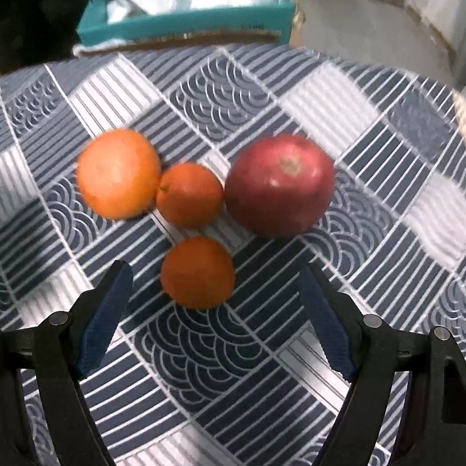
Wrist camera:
Which is longer in reality, the smaller orange located at 190,193 or the red fruit located at 279,184?
Answer: The red fruit
The red fruit located at 279,184 stays where it is. Does the large orange located at 118,170 need to be moved left or right to reach it?
Answer: Right
left or right: which way does the red fruit located at 279,184 go to reach the smaller orange located at 190,193?
Answer: Left
